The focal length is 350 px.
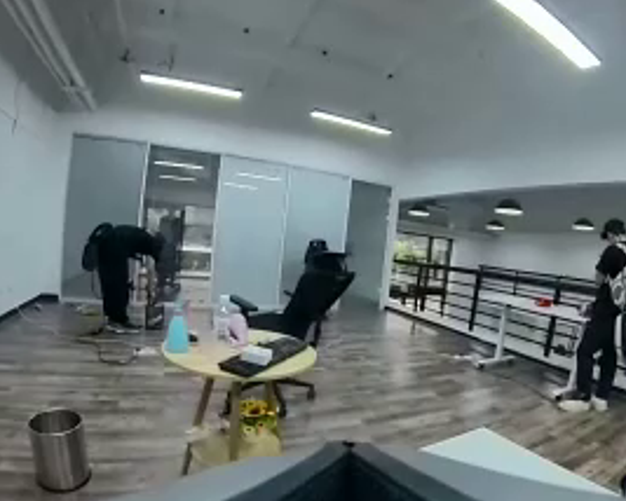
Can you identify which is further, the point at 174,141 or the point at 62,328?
the point at 174,141

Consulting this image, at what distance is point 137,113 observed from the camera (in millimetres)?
4787

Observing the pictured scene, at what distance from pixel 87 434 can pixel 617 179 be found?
486.8 centimetres

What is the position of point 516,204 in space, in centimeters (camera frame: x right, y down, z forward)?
(298.0, -70.4, 470.9)

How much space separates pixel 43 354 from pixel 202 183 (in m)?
3.257

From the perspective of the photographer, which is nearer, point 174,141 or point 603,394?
point 603,394

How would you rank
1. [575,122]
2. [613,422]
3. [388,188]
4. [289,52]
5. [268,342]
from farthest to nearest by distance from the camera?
[388,188] > [289,52] > [575,122] > [613,422] > [268,342]

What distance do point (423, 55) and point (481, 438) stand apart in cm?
467.4

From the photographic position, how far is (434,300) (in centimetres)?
565.1

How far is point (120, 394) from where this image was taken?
2198 mm

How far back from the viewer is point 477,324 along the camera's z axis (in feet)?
15.927

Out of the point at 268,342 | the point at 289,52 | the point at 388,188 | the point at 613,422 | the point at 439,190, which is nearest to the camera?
the point at 268,342

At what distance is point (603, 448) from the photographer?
1.690m

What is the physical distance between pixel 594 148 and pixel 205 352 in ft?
13.560

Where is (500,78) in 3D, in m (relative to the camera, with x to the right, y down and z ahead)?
(2.437, -2.333, 4.096)

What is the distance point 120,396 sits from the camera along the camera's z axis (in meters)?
2.165

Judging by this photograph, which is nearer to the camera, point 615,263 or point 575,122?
point 615,263

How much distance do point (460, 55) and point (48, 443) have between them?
518.4 cm

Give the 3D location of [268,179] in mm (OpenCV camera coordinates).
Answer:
(-705, -1125, 5549)

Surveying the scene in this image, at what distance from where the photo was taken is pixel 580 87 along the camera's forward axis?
3.228m

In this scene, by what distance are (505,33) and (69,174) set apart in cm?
576.2

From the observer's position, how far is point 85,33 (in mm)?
3750

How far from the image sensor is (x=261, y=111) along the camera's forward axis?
542.2 centimetres
